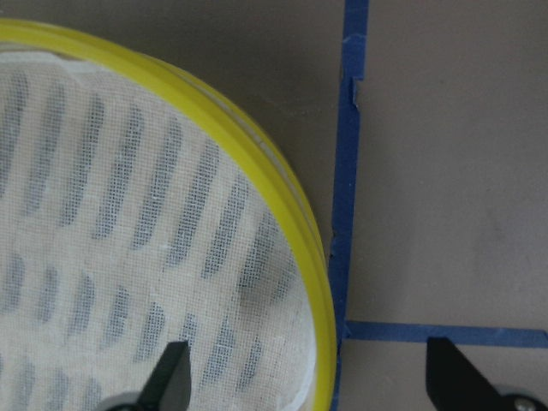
| distance to pixel 470,315 minus distance to pixel 223,211 | 3.1 cm |
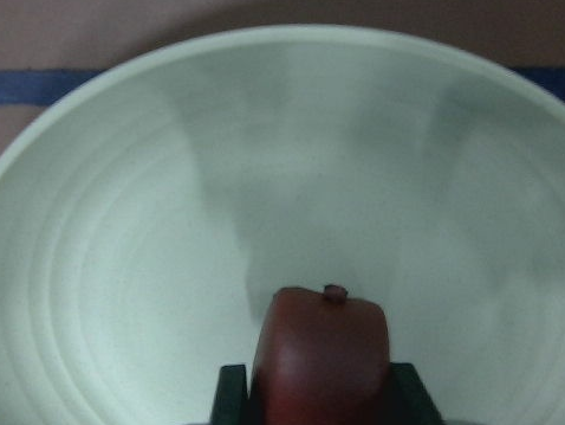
| distance to pixel 255,244 minus distance to pixel 560,46 | 2.5 cm |
